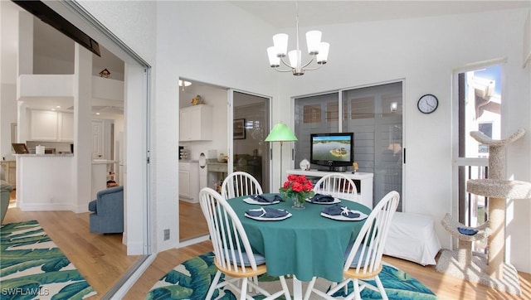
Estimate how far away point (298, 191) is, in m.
1.998
